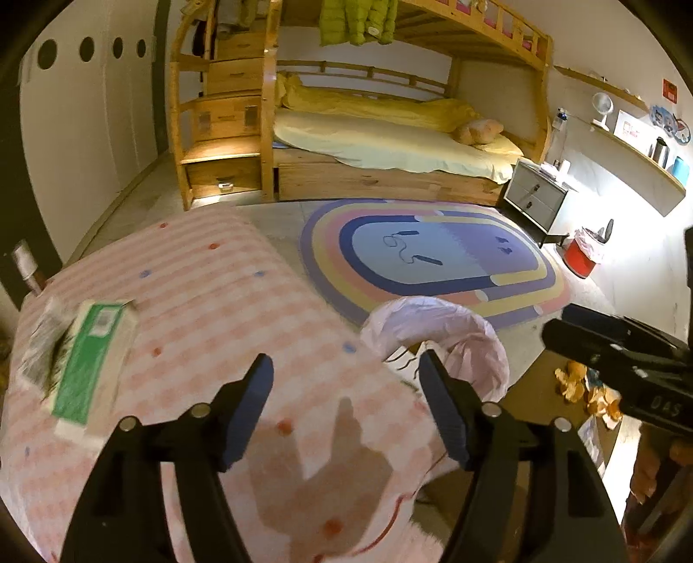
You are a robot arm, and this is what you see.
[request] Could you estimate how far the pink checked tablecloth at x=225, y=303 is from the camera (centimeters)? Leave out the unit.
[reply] 25.3
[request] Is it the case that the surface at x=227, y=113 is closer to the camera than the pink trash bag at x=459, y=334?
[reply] no
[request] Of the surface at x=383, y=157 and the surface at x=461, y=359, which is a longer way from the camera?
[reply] surface at x=383, y=157
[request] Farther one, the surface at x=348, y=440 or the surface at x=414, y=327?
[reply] surface at x=414, y=327
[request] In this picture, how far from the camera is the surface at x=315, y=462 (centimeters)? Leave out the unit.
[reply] 16.0
